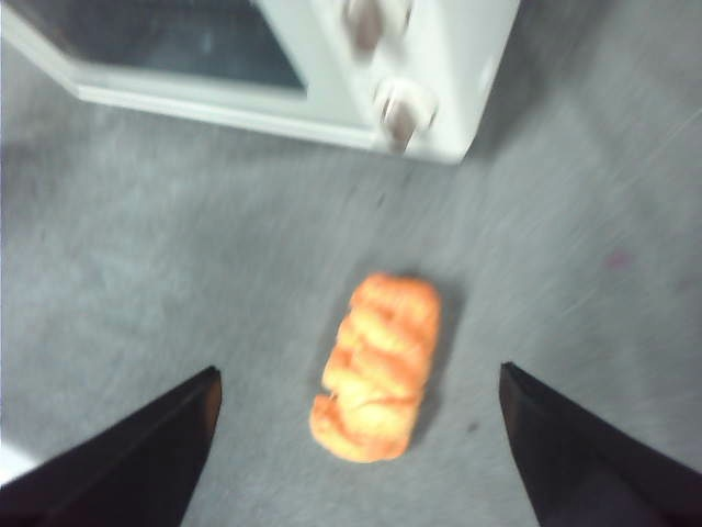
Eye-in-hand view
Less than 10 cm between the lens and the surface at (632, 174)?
no
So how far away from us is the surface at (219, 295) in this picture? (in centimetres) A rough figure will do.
36
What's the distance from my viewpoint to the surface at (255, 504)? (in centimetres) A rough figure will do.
31
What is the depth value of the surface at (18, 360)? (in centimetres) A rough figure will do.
39
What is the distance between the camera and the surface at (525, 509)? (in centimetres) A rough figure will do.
27
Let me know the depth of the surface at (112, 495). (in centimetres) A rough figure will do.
8
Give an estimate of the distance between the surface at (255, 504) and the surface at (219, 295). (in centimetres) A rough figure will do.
14
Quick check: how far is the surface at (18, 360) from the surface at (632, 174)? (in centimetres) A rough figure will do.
47
